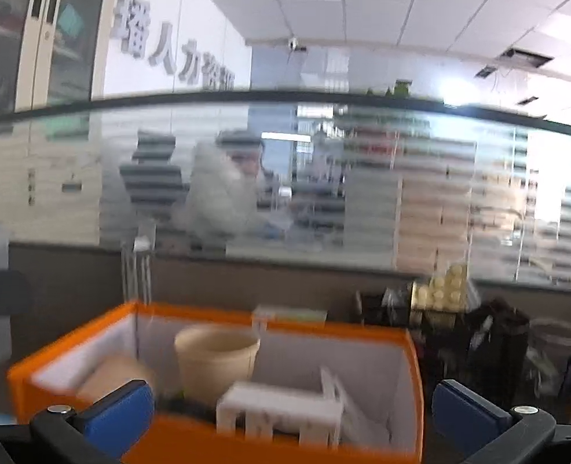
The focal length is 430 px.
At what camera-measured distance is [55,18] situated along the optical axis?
1.103m

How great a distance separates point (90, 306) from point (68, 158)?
224mm

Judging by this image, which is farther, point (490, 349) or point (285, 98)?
point (285, 98)

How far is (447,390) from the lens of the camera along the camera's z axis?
0.110 m

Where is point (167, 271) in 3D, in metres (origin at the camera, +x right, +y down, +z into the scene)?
(-0.159, 0.051, 0.567)

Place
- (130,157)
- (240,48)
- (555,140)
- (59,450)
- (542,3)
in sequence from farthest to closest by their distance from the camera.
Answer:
(240,48) > (542,3) > (130,157) > (555,140) > (59,450)

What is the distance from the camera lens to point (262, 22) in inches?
163.44

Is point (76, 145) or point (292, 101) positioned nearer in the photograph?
point (292, 101)

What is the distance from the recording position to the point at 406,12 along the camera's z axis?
11.684 ft

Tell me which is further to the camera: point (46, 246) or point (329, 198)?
point (46, 246)

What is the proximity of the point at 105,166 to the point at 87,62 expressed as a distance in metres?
1.051

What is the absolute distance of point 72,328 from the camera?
602 millimetres

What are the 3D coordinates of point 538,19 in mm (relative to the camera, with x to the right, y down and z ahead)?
(2206, -1960, 3026)

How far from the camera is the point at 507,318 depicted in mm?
444

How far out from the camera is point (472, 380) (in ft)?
1.392

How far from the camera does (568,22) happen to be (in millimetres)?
2881

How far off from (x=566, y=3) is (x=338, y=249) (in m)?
3.527

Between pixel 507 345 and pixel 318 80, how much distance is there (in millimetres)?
4898

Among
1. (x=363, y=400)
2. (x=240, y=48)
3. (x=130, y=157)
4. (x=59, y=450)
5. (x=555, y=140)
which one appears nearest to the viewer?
(x=59, y=450)

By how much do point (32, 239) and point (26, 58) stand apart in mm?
746

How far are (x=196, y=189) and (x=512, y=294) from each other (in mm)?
430

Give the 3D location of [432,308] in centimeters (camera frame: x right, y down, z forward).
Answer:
(17.5, 8.8, 48.6)

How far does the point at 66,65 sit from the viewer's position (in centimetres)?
123.9
